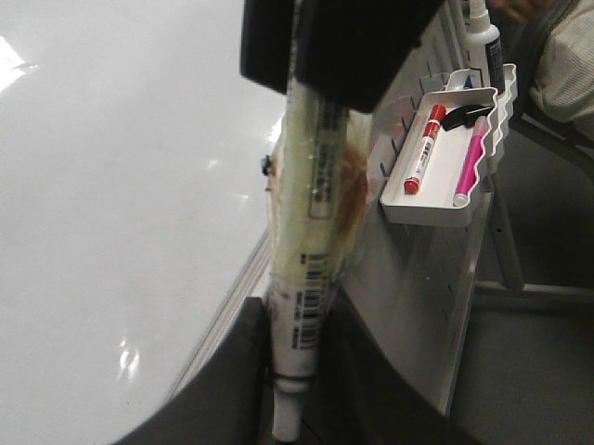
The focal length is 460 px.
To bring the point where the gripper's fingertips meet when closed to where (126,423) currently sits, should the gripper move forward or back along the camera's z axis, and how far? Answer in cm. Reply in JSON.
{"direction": "forward", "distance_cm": 7.0}

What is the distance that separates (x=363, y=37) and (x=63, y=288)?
0.559 ft

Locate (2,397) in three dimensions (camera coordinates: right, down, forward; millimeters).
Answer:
(-111, 72, 173)

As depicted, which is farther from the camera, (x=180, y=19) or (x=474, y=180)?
(x=474, y=180)

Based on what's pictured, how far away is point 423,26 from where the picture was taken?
0.092 m

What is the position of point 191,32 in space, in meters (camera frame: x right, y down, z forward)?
(-0.067, -0.109, 0.293)

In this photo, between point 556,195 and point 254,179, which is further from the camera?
point 556,195

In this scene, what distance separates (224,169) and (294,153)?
16.8 cm

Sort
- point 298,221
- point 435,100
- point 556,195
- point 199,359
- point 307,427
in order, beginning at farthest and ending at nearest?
point 556,195
point 435,100
point 199,359
point 307,427
point 298,221

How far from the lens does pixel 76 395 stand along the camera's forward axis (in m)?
0.183

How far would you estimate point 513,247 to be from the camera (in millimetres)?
936

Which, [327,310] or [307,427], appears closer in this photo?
[327,310]

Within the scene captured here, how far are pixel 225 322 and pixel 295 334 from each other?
0.123 m

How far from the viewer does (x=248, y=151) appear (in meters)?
0.273

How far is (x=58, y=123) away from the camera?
0.227 meters

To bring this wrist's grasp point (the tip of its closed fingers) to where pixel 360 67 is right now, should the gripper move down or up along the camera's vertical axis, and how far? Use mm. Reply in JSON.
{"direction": "up", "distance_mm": 61}

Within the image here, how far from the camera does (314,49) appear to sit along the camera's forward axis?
0.092 meters

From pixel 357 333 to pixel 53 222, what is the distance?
166 millimetres

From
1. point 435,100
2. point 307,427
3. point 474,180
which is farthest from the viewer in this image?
point 435,100

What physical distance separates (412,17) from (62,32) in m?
0.226

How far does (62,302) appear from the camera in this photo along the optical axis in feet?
0.639

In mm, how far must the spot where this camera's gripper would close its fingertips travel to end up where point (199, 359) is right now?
107

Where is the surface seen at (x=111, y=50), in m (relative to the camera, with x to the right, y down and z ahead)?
(-0.104, -0.086, 0.259)

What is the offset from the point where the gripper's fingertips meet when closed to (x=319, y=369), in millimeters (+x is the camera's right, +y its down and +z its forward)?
(6, 5, -10)

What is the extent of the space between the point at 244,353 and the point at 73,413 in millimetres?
134

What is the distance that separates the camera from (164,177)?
240 millimetres

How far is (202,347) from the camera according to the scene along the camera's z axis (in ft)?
0.690
